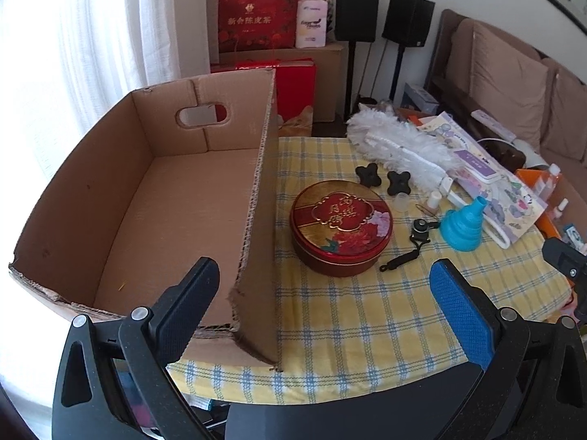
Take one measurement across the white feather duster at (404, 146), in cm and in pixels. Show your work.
Real size ≈ 8.1 cm
Opposite edges: (388, 170), (417, 129)
Size in the image = √((417 - 388)² + (170 - 129)²) = 50 px
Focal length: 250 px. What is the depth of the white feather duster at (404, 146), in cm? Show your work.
Distance from the camera = focal length · real size / size in the image = 250 · 8.1 / 50 = 40.5 cm
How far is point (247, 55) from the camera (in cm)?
62.7
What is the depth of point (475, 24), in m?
0.77
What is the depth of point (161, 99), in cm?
32.2
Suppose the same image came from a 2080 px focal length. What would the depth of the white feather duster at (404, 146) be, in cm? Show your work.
Distance from the camera = focal length · real size / size in the image = 2080 · 8.1 / 50 = 337.0 cm
